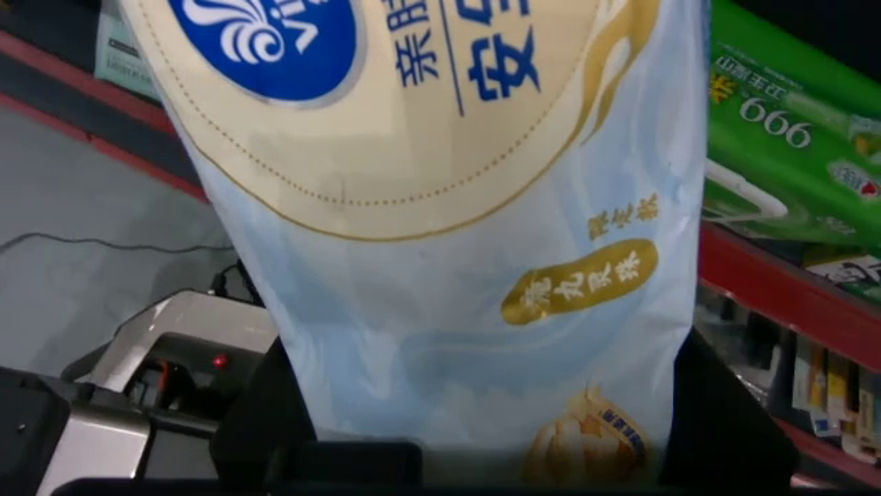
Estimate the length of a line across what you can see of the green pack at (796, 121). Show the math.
Real size ≈ 9.8 cm
Opposite edges: (791, 239), (800, 42)
Size in the image = √((800 − 791)² + (239 − 42)²) = 197 px
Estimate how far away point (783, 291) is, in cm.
31.1
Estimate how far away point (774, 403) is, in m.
0.67
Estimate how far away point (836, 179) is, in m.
0.20
